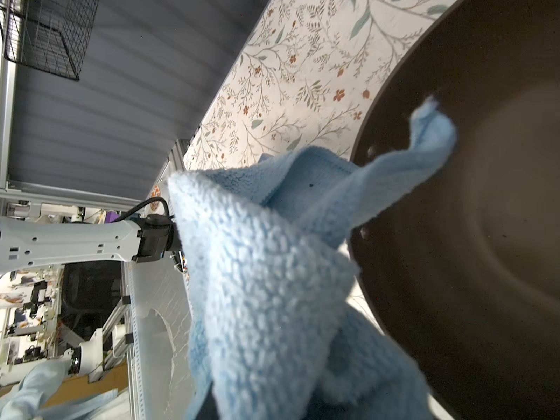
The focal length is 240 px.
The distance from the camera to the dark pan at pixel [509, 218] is 21.9 cm.
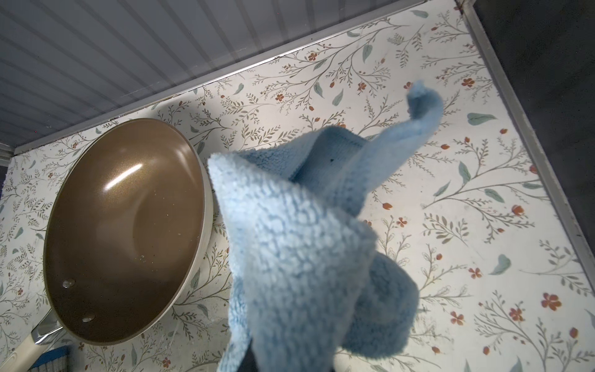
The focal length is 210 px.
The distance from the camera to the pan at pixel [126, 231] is 40.1 cm.
